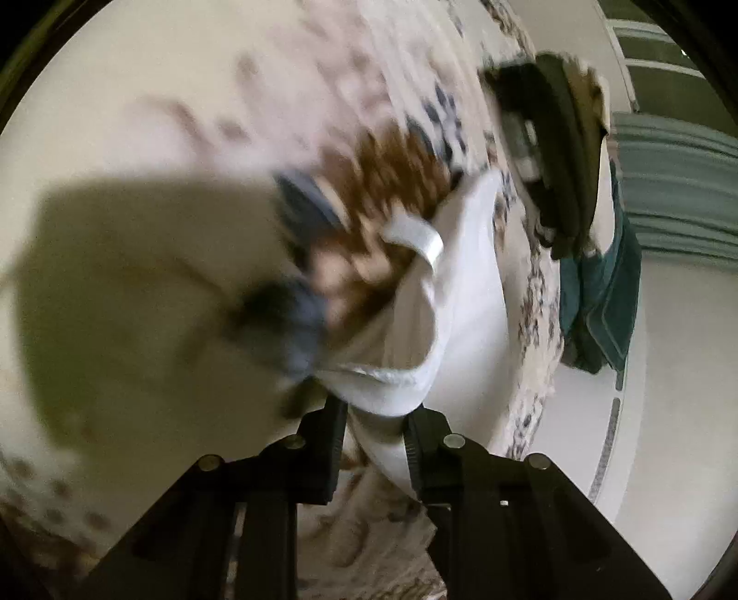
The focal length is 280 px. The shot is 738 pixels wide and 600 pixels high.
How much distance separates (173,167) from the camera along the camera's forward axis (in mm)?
65

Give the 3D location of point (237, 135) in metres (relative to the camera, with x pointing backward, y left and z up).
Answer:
(-0.078, 0.048, 0.064)

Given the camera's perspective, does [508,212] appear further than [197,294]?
Yes

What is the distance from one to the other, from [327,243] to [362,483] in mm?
139

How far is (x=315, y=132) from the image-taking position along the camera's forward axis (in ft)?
0.33

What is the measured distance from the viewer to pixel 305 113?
0.314 ft

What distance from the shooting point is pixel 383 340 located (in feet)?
0.46

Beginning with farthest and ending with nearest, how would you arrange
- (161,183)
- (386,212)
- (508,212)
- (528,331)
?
(528,331)
(508,212)
(386,212)
(161,183)

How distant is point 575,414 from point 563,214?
884mm

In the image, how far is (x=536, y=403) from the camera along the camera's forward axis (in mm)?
620

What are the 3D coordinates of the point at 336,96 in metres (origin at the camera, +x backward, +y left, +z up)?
(-0.105, 0.017, 0.103)

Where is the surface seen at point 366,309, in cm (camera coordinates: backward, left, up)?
(-13.8, 0.3, 0.2)

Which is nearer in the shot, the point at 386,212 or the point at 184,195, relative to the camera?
the point at 184,195

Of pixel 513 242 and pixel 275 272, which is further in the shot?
pixel 513 242

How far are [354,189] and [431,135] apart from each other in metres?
0.09

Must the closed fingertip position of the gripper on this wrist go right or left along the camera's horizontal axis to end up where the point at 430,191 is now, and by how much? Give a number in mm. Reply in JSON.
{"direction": "right", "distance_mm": 38}

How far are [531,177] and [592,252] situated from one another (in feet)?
0.55

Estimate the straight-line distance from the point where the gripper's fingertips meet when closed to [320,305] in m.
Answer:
0.04

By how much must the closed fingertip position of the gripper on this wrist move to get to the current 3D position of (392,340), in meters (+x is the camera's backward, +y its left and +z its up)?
(-0.006, -0.010, 0.022)

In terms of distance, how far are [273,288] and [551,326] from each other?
0.74 meters

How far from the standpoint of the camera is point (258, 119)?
0.269 feet

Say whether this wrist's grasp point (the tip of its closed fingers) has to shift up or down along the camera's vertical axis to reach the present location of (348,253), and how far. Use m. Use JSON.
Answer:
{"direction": "up", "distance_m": 0.062}

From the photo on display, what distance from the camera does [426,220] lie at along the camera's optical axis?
16.8cm

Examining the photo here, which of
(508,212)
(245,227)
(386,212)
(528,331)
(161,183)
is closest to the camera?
(161,183)

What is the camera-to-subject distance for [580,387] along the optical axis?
2.804ft

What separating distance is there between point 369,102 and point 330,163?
5.1cm

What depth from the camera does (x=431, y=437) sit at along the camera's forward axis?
8.8 cm
